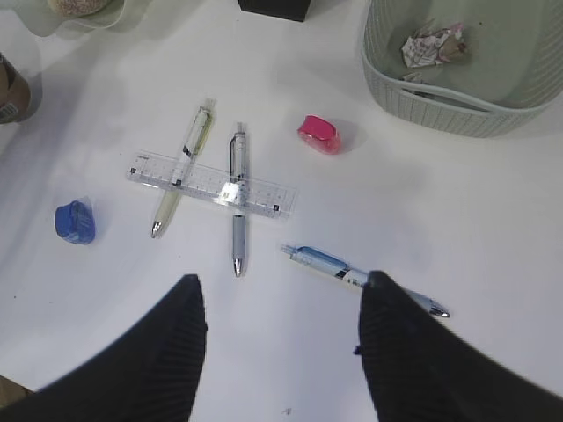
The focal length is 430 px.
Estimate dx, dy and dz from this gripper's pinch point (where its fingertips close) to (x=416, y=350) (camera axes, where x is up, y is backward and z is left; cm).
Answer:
(-0.3, 4.2, -2.6)

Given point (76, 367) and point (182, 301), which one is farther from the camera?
point (76, 367)

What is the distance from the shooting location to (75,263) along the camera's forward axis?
16.80 inches

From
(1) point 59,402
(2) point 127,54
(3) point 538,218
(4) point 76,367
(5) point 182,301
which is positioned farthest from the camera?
(2) point 127,54

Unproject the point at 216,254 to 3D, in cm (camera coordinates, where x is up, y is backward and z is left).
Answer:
(-5.6, -40.3, 6.2)

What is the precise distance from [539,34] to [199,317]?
419 mm

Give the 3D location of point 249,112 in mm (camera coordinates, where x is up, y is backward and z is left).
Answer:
(83, -433, 34)

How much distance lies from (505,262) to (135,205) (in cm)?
34.0

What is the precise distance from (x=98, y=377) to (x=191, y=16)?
0.467 meters

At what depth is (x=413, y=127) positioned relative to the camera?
1.309 feet

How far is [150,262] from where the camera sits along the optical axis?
412 millimetres

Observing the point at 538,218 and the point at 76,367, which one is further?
the point at 76,367

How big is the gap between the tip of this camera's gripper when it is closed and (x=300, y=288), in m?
0.267

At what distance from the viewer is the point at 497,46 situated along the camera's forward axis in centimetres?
40.0

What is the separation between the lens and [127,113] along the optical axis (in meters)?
0.458

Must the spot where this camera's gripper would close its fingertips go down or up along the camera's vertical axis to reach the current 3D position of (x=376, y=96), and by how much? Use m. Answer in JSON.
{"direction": "up", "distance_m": 0.109}

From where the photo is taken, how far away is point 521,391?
0.217 ft

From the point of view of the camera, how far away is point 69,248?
0.431 meters

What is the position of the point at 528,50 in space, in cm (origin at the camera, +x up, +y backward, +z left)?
(13.1, -39.4, -22.1)

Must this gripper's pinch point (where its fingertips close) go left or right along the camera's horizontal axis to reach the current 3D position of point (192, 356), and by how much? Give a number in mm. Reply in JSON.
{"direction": "left", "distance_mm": 21}

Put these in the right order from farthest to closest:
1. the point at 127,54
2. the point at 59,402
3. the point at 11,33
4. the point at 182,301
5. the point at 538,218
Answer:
the point at 11,33, the point at 127,54, the point at 538,218, the point at 182,301, the point at 59,402

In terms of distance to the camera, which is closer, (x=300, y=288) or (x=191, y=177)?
(x=300, y=288)

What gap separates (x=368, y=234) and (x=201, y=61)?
0.250m

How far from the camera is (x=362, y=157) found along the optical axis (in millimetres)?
401

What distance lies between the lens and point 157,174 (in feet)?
1.404

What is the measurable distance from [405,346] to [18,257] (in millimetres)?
461

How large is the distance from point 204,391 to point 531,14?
44.9cm
